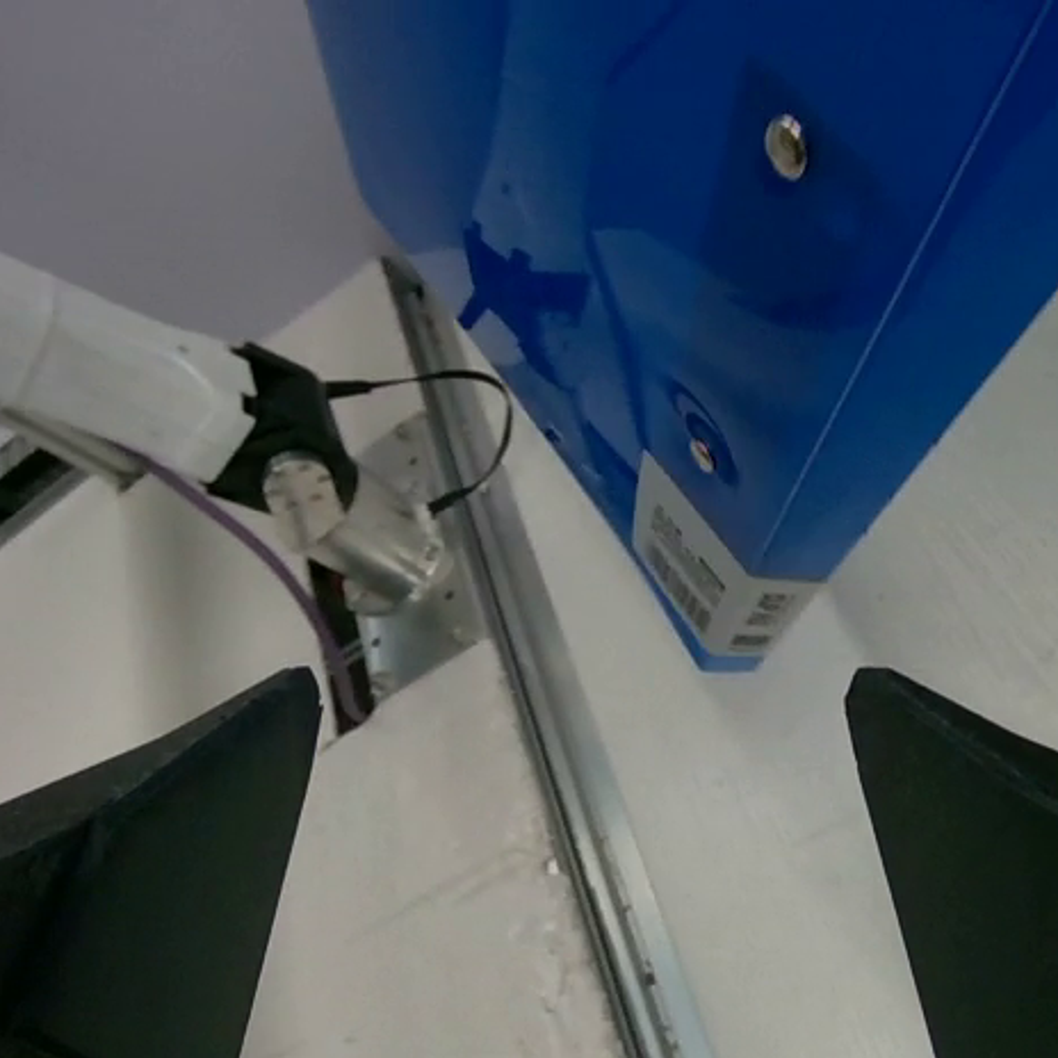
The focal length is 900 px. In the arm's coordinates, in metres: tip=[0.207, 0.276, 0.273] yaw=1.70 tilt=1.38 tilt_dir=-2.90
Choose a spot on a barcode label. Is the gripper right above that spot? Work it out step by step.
Barcode label: at (719, 582)
Going straight down, the gripper lands at: (912, 903)
Offset right in the picture ≈ -0.001 m
Offset up in the picture ≈ 0.056 m
Picture right, in the arm's axes = (cos(yaw), sin(yaw)) = (cos(1.70), sin(1.70)) = (-0.129, 0.992)
Picture up, in the arm's axes = (-sin(yaw), cos(yaw)) = (-0.992, -0.129)
Move = offset right × picture right + offset up × picture up = -0.001 × (-0.129, 0.992) + 0.056 × (-0.992, -0.129) = (-0.055, -0.008) m
Target = tip + move = (0.207, 0.276) + (-0.055, -0.008) = (0.152, 0.268) m
Distance to move = √((-0.055)² + (-0.008)²) = 0.056 m
Lined up (within 0.02 m)? 0.056 ≥ 0.02, so no
